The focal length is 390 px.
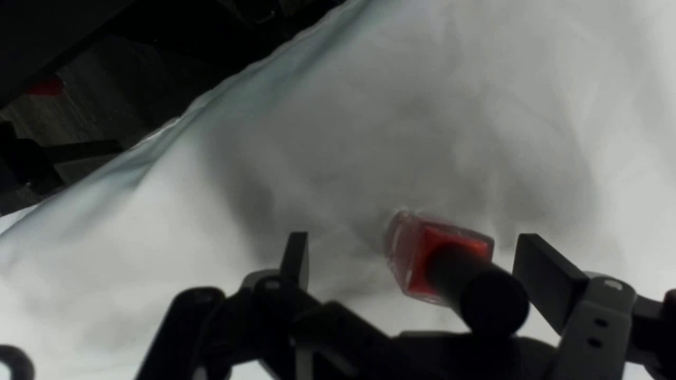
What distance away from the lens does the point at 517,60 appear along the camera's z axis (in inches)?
6.17

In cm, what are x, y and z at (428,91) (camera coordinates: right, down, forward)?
(3.6, -4.2, 16.1)

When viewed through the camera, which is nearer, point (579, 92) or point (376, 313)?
point (579, 92)

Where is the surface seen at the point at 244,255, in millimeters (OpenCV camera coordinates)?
(-44, 30, 180)

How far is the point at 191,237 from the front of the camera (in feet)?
0.586

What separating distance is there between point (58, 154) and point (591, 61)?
39.5 cm

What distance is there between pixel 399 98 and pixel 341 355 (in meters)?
0.112

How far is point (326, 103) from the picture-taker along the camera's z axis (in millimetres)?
163

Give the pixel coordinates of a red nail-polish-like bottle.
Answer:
(411, 258)

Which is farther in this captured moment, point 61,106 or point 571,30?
point 61,106

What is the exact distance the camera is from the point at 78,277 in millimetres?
184

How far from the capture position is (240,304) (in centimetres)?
11.3

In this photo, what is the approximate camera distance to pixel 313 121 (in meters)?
0.165

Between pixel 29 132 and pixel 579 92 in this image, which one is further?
pixel 29 132

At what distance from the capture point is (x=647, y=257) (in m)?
0.176

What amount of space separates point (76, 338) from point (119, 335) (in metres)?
0.022

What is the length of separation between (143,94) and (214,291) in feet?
3.591

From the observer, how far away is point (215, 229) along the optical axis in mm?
177
